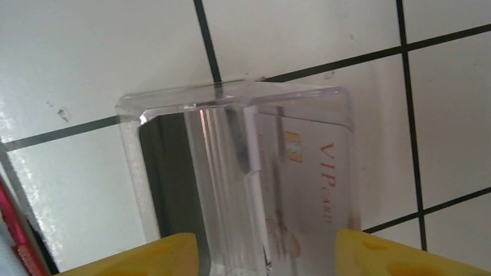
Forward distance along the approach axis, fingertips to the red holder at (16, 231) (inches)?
Roughly 1.6 inches ahead of the tips.
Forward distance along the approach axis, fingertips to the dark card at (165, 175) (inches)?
Roughly 2.3 inches ahead of the tips.
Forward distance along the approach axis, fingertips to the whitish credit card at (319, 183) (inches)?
Roughly 0.9 inches ahead of the tips.
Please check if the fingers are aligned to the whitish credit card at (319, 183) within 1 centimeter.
No.
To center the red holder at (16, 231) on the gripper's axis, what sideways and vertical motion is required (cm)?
You'd move 11.3 centimeters to the left and 3.4 centimeters down.
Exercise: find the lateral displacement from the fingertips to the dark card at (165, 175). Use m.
It comes to 0.047 meters to the left.
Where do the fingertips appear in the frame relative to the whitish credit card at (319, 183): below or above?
The fingertips appear below the whitish credit card at (319, 183) in the frame.
